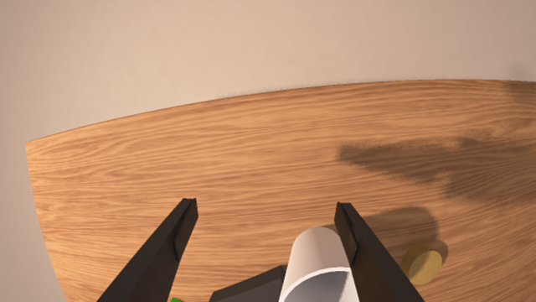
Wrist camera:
- end effector tip to the box at (254,288) distance: 6 in
- the cup at (316,260) from gripper fingertips: 3 in
- lateral correction for the cylinder at (421,263): right: 7 in
- alignment offset from the gripper's centerline to the point at (223,257): left: 2 in, down: 5 in
